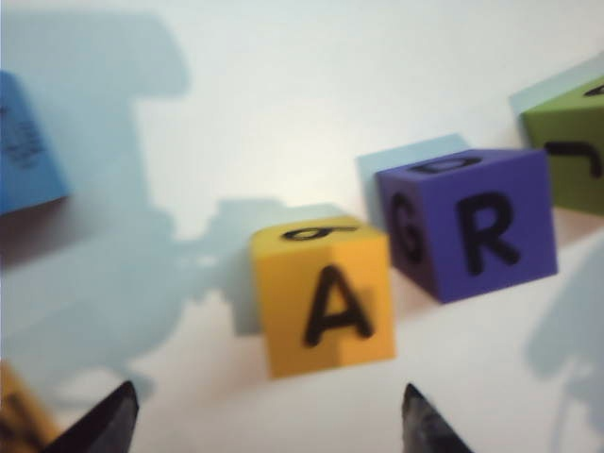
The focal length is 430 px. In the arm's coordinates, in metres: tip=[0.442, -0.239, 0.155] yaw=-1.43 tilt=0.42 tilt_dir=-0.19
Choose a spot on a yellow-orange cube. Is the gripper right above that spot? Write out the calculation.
Yellow-orange cube: pixel (319, 269)
Going straight down, the gripper lands at: (261, 315)
Offset right in the image ≈ 0.021 m
Offset up in the image ≈ 0.017 m
Image right, in the arm's axes = (cos(yaw), sin(yaw)) = (cos(-1.43), sin(-1.43)) = (0.140, -0.990)
Image up, in the arm's axes = (-sin(yaw), cos(yaw)) = (0.990, 0.140)
Move = offset right × image right + offset up × image up = 0.021 × (0.140, -0.990) + 0.017 × (0.990, 0.140) = (0.020, -0.018) m
Target = tip + move = (0.442, -0.239) + (0.020, -0.018) = (0.462, -0.257) m
Length of the move = √(0.020² + (-0.018)²) = 0.027 m
Lined up (within 0.02 m)? 0.027 ≥ 0.02, so no
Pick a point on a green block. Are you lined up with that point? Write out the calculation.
Green block: pixel (564, 125)
Going straight down, the gripper lands at: (261, 315)
Offset right in the image ≈ 0.128 m
Offset up in the image ≈ 0.074 m
Image right, in the arm's axes = (cos(yaw), sin(yaw)) = (cos(-1.43), sin(-1.43)) = (0.140, -0.990)
Image up, in the arm's axes = (-sin(yaw), cos(yaw)) = (0.990, 0.140)
Move = offset right × image right + offset up × image up = 0.128 × (0.140, -0.990) + 0.074 × (0.990, 0.140) = (0.091, -0.116) m
Target = tip + move = (0.442, -0.239) + (0.091, -0.116) = (0.533, -0.355) m
Length of the move = √(0.091² + (-0.116)²) = 0.147 m
Lined up (within 0.02 m)? 0.147 ≥ 0.02, so no
